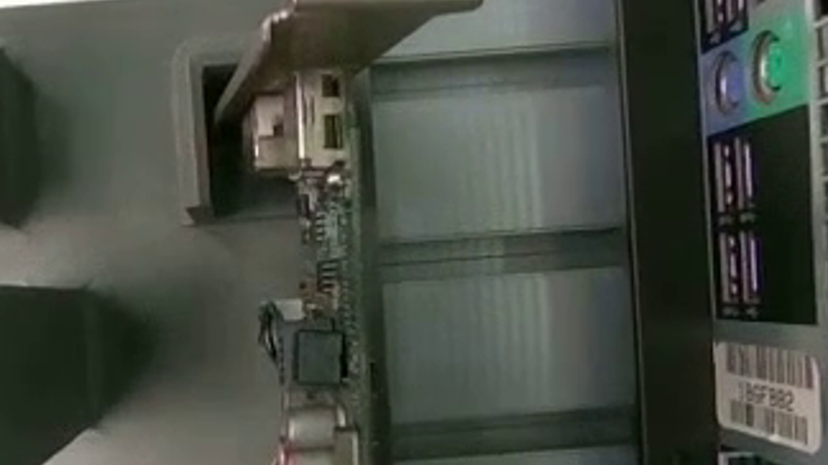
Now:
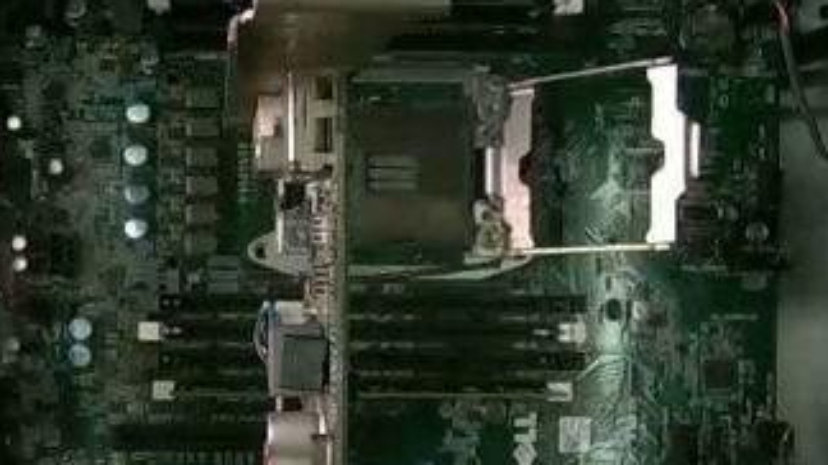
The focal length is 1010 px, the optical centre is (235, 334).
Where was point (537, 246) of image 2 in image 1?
out of view
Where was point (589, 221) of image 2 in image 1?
out of view
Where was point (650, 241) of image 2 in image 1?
out of view
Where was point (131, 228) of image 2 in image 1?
out of view
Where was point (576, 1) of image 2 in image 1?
out of view
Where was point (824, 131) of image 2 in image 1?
out of view
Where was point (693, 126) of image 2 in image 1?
out of view
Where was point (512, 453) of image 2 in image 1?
out of view
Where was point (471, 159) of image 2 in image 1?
out of view
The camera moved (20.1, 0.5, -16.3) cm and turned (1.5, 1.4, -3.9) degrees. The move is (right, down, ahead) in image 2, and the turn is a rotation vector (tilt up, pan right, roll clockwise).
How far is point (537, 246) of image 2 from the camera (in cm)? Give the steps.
Match in image 1: out of view, so can't triangulate
Depth by eye ≈ 35.8 cm
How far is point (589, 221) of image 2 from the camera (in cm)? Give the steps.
Match in image 1: out of view, so can't triangulate
Depth by eye ≈ 36.5 cm
